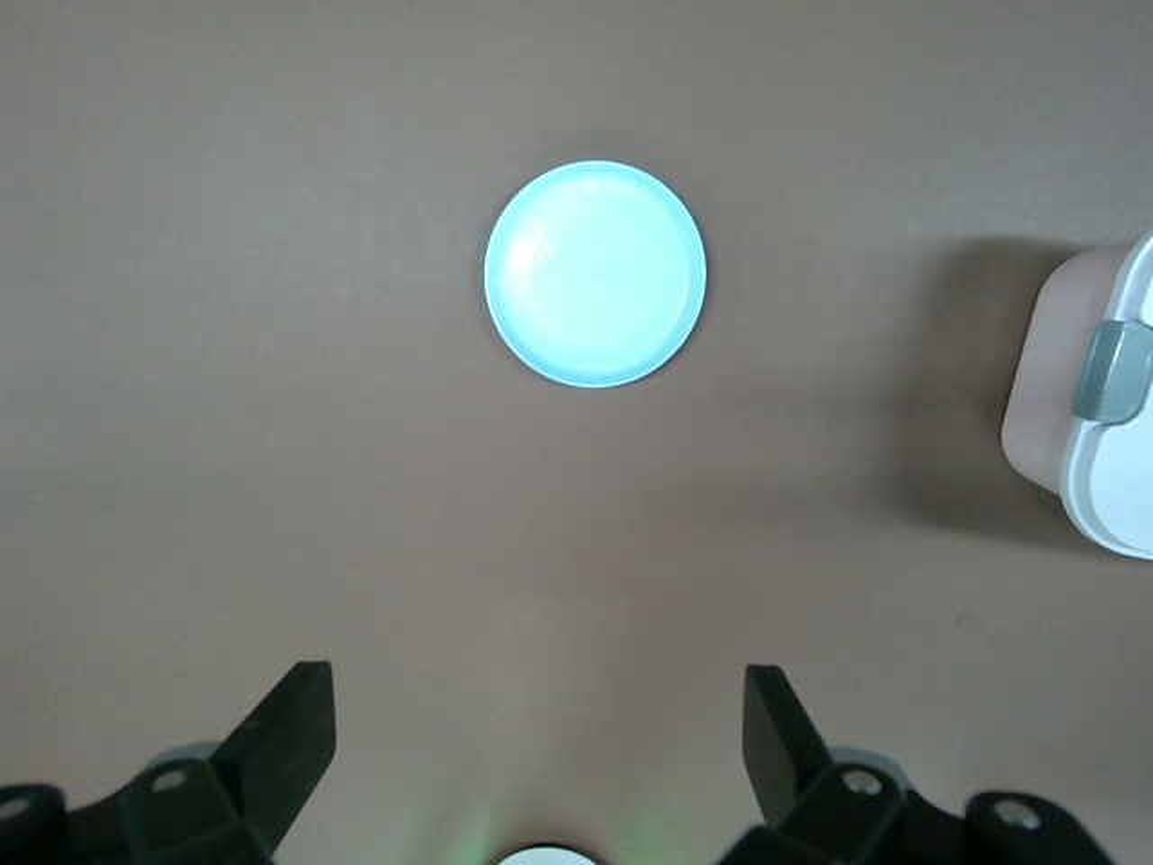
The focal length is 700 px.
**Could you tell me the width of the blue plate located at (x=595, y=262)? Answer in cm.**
Maybe 18.5 cm.

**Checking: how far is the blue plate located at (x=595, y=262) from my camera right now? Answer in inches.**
Close to 23.2 in.

